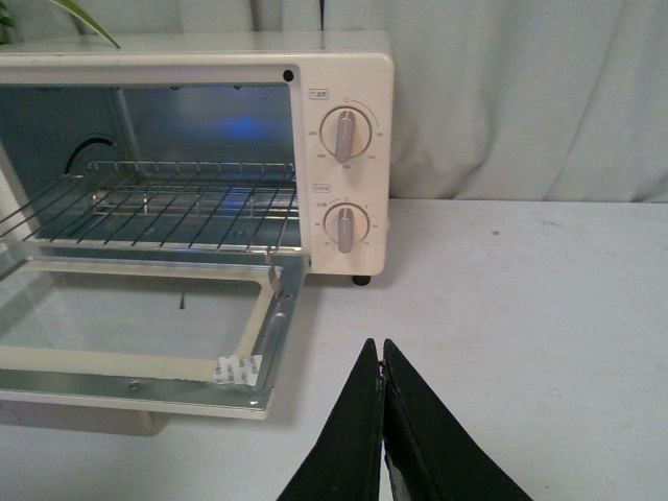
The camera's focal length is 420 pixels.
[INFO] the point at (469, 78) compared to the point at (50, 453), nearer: point at (50, 453)
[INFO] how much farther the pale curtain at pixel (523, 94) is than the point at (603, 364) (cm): 14
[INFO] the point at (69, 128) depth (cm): 41
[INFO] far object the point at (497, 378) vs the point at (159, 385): point at (497, 378)
